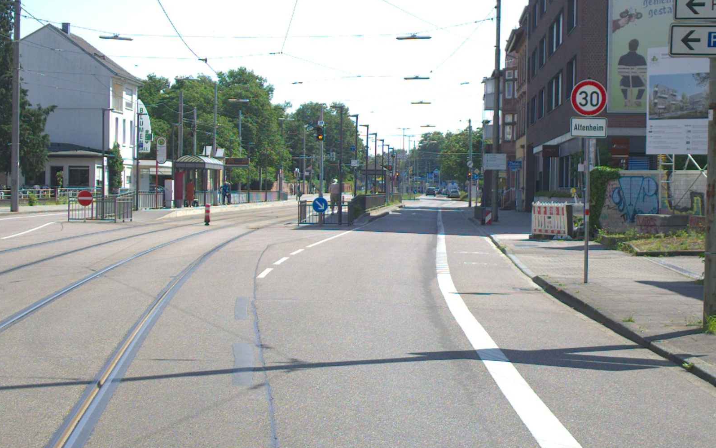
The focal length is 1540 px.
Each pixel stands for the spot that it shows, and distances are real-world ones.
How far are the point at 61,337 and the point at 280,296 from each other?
6.56 m

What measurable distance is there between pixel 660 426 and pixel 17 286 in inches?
535

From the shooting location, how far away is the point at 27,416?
10.0 m

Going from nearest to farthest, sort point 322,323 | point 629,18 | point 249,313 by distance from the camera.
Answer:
point 322,323 < point 249,313 < point 629,18

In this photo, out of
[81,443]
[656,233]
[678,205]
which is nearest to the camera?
[81,443]

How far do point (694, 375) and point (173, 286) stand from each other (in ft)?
35.4

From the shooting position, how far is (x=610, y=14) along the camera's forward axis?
63.1 meters

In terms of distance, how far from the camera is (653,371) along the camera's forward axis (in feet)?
44.6

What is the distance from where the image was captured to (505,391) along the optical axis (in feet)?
39.4

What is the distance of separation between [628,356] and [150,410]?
6.04 metres

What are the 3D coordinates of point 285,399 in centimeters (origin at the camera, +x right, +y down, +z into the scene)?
(-53, 126, 1115)

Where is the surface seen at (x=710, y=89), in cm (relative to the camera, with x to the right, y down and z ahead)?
(973, -370, 4255)

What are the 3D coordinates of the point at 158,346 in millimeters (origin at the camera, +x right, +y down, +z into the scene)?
(-1887, 1143, 14503)

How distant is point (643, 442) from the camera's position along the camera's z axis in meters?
9.72

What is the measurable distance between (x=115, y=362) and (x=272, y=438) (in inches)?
161

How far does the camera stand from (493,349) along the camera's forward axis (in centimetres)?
1508

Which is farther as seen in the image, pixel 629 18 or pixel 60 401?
pixel 629 18

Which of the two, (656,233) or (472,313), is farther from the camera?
(656,233)

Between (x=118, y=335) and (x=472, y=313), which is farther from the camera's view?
(x=472, y=313)

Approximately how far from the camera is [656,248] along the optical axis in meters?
36.4

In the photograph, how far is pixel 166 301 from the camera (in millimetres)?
20127

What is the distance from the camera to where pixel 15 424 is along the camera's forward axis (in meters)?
9.62

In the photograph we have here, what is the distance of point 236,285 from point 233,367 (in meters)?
10.4
